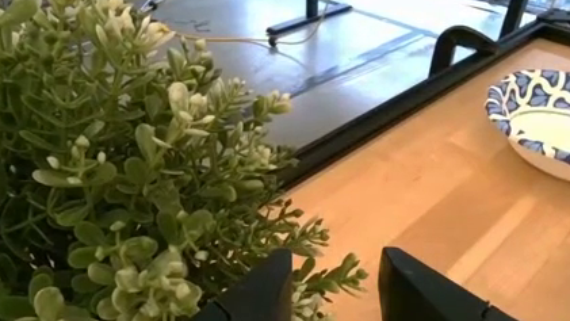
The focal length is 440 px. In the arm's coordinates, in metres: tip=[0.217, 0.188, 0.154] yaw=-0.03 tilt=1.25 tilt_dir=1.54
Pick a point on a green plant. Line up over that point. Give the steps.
Green plant: at (35, 148)
Spot straight below the gripper: below the picture
Offset right in the picture: about -0.078 m
Offset up in the picture: about 0.021 m
Picture right, in the arm's axes = (cos(yaw), sin(yaw)) = (cos(-0.03), sin(-0.03)) = (1.000, -0.030)
Picture up, in the arm's axes = (-sin(yaw), cos(yaw)) = (0.030, 1.000)
Move = offset right * picture right + offset up * picture up = -0.078 * (1.000, -0.030) + 0.021 * (0.030, 1.000) = (-0.077, 0.023) m
New position = tip + move = (0.217, 0.188) + (-0.077, 0.023) = (0.140, 0.211) m
Distance to move = sqrt((-0.077)^2 + 0.023^2) = 0.080 m
Already lined up (within 0.02 m)? 0.080 >= 0.02, so no
